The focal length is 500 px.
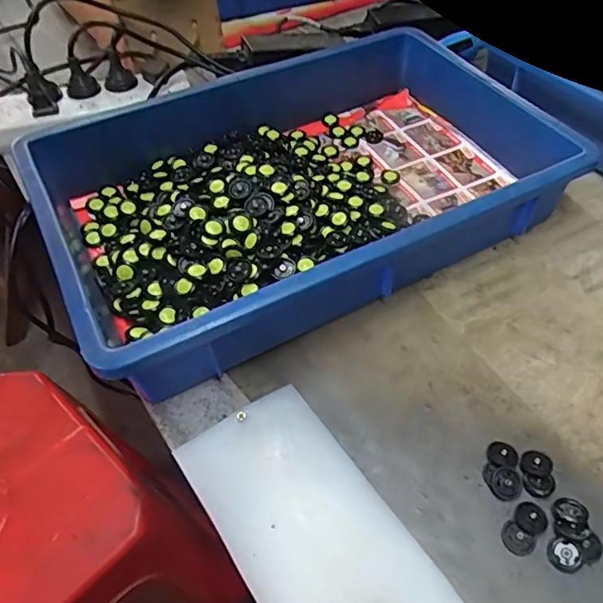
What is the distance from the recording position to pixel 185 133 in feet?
1.74

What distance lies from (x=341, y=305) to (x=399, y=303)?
57 mm

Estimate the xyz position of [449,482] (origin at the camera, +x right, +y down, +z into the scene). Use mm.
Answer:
(98, 120, 320)

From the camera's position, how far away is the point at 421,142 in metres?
0.54

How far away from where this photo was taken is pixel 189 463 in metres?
0.33

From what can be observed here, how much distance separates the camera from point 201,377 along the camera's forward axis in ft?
1.21

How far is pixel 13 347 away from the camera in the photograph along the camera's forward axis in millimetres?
1178

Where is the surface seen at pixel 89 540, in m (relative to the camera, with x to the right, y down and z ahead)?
(-0.194, 0.220, 0.471)

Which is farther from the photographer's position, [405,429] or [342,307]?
[342,307]

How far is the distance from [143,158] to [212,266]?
0.18 meters

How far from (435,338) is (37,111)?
46.0cm

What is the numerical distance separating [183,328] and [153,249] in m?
0.13

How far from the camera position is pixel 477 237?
43.0cm

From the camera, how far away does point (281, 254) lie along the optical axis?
0.40 metres

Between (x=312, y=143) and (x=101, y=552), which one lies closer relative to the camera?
(x=101, y=552)

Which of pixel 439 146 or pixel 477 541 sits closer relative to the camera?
pixel 477 541

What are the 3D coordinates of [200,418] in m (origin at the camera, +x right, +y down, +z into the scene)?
(-0.072, 0.084, 0.365)

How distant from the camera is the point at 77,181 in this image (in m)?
0.48

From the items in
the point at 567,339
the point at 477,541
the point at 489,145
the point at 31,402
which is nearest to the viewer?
the point at 477,541

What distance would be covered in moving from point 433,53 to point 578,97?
0.505ft

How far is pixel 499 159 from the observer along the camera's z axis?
1.650 feet

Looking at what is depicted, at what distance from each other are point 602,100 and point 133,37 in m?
0.49

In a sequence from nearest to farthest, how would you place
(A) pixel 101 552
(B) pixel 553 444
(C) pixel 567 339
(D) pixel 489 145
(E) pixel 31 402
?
(B) pixel 553 444
(C) pixel 567 339
(A) pixel 101 552
(D) pixel 489 145
(E) pixel 31 402
